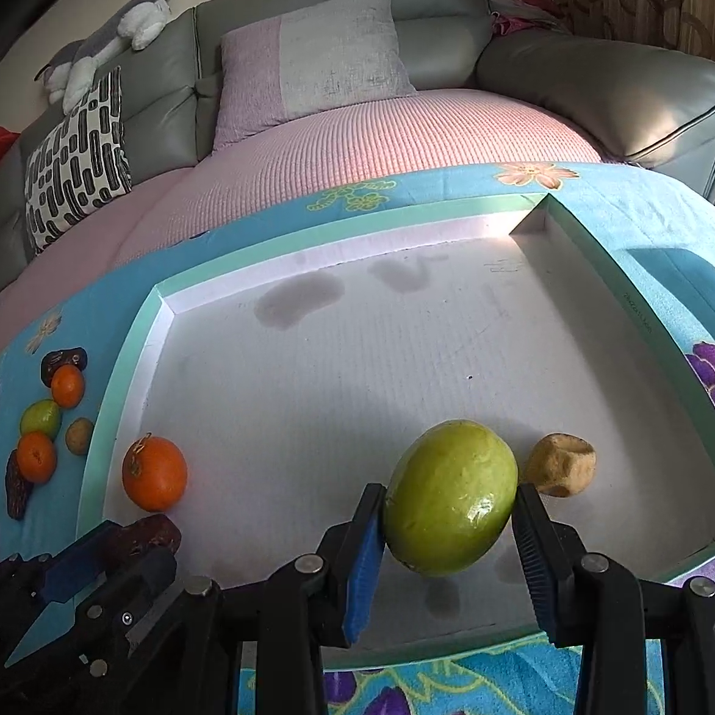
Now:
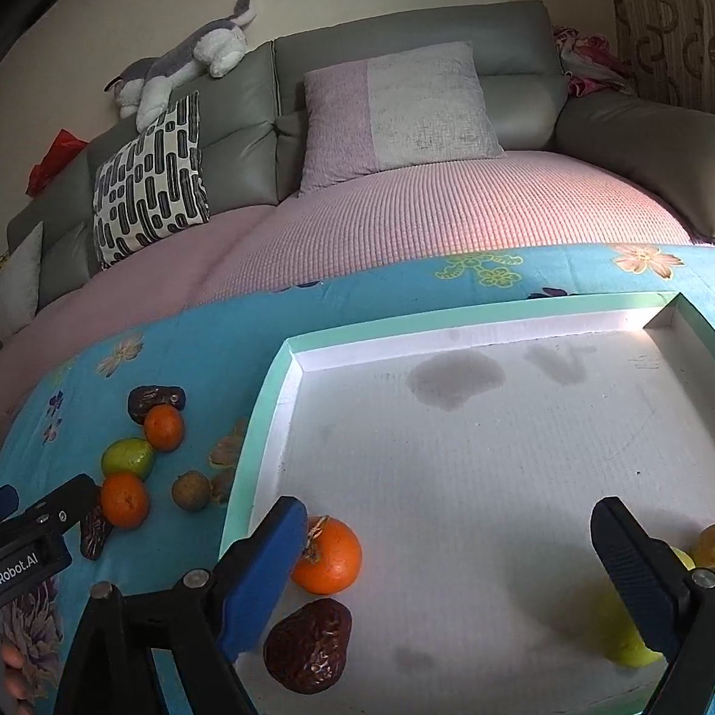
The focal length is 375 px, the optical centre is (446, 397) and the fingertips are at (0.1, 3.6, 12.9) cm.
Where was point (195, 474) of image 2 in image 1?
[82, 420]
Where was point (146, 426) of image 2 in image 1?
[53, 387]
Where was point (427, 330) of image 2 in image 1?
[276, 256]
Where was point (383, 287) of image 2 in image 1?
[257, 226]
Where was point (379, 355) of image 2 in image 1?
[236, 288]
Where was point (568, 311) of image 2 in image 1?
[419, 221]
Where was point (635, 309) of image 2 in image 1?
[496, 213]
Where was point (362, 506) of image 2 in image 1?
[202, 427]
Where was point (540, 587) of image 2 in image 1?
[344, 496]
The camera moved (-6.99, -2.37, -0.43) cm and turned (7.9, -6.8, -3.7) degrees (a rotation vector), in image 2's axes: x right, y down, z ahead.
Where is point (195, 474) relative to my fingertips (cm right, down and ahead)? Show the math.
Same point in image 1: (82, 420)
Lens distortion: too large to triangulate
Depth ≈ 19.1 cm
Right of the camera ≈ -15.6 cm
Down from the camera ≈ 4.7 cm
Offset = (right, down, depth) - fingertips = (-15.6, 4.7, 19.1) - (0.1, 3.6, 12.9) = (-15.7, 1.1, 6.2) cm
Would closing now pinch that exact spot? no
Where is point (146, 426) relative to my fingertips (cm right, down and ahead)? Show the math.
Same point in image 1: (53, 387)
Lens distortion: too large to triangulate
Depth ≈ 21.7 cm
Right of the camera ≈ -22.8 cm
Down from the camera ≈ 2.2 cm
Offset = (right, down, depth) - fingertips = (-22.8, 2.2, 21.7) - (0.1, 3.6, 12.9) = (-22.9, -1.4, 8.8) cm
Would closing now pinch that exact spot? no
